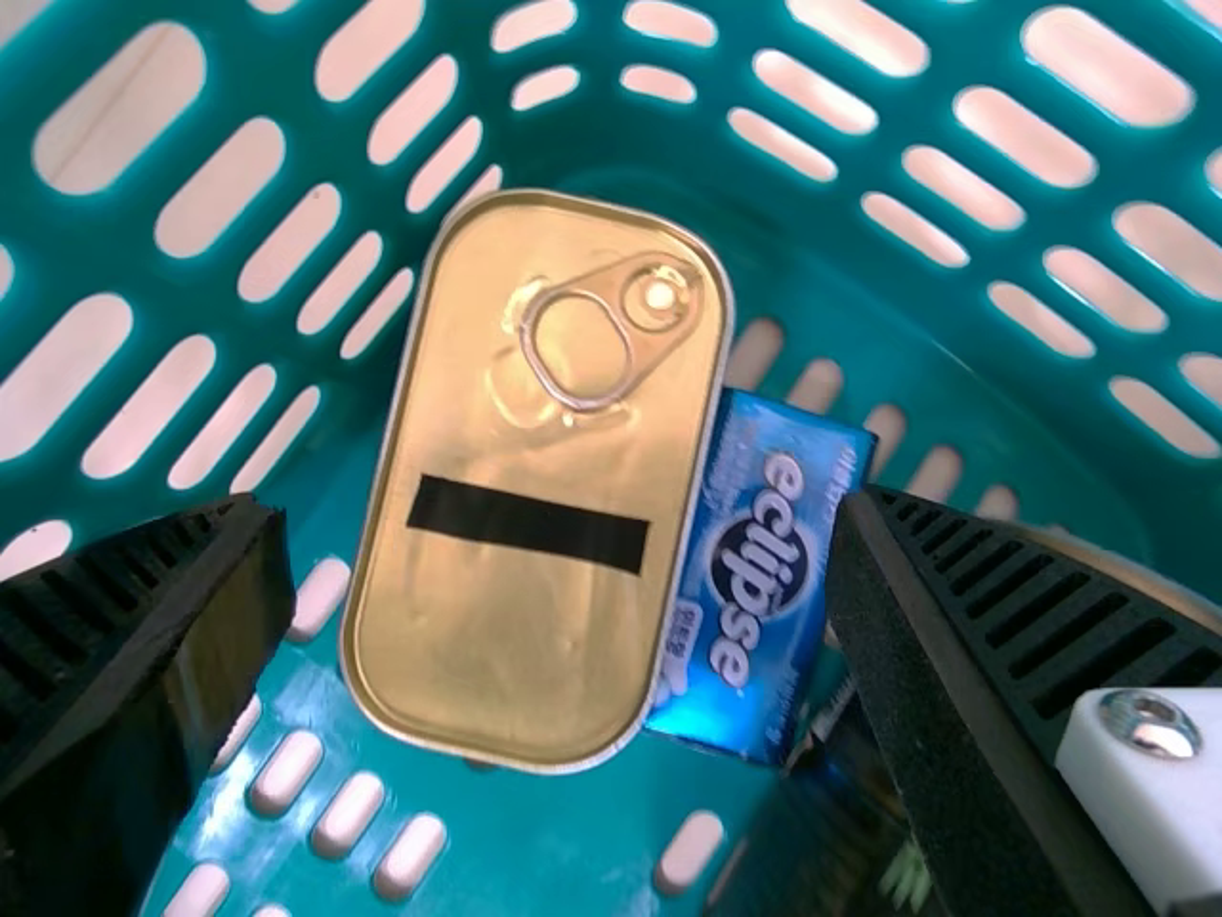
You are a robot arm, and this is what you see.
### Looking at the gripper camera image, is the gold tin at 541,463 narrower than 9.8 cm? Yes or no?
yes

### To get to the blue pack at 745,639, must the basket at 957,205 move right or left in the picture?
left

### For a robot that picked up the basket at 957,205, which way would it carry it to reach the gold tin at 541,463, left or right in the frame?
left

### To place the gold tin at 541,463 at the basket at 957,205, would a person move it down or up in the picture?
up

